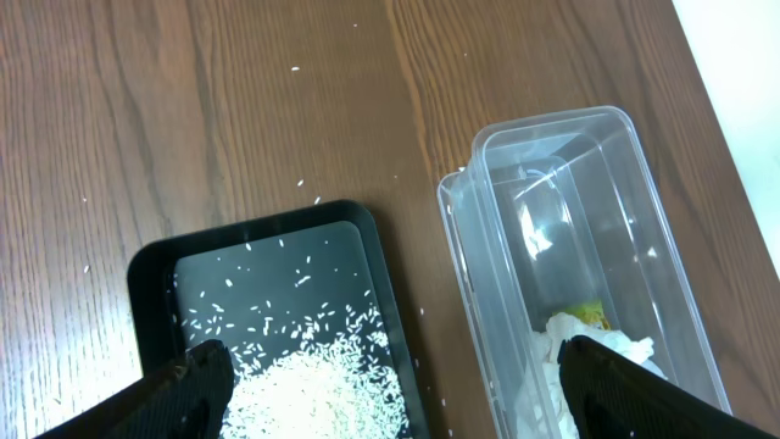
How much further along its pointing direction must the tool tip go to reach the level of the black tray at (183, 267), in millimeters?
Approximately 203 millimeters.
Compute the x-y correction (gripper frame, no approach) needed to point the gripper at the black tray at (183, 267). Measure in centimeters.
Shift 17.2 centimeters left and 10.6 centimeters down.
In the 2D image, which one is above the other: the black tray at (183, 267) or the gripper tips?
In the 2D image, the black tray at (183, 267) is above the gripper tips.
